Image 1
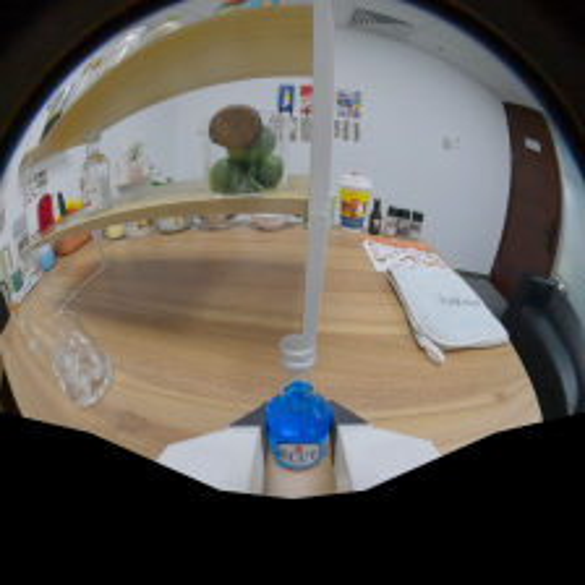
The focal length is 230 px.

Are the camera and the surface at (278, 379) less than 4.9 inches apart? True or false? False
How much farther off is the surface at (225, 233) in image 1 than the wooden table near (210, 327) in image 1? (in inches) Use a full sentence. The distance from the camera to the surface at (225, 233) in image 1 exceeds that to the wooden table near (210, 327) in image 1 by 11.1 inches.
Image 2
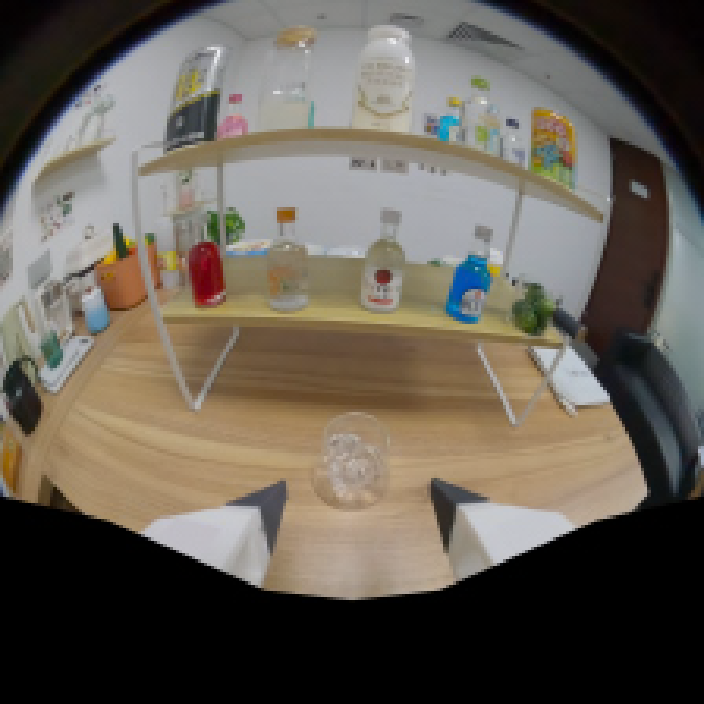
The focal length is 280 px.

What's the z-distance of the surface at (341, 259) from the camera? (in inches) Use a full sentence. From where the picture was taken, the surface at (341, 259) is about 15.7 inches away.
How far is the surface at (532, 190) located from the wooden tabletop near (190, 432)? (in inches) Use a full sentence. Going straight from the surface at (532, 190) to the wooden tabletop near (190, 432) covers 20.6 inches.
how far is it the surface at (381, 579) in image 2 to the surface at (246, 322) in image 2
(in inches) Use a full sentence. The actual distance between the surface at (381, 579) in image 2 and the surface at (246, 322) in image 2 is close to 11.2 inches.
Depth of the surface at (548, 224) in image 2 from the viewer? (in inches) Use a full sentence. In camera coordinates, the surface at (548, 224) in image 2 has a depth of 67.4 inches.
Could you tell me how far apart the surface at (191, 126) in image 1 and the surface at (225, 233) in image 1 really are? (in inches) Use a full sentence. The surface at (191, 126) in image 1 and the surface at (225, 233) in image 1 sit about 70.7 inches from each other.
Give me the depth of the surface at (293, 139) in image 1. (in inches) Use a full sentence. The camera is separated from the surface at (293, 139) in image 1 by 61.1 inches.
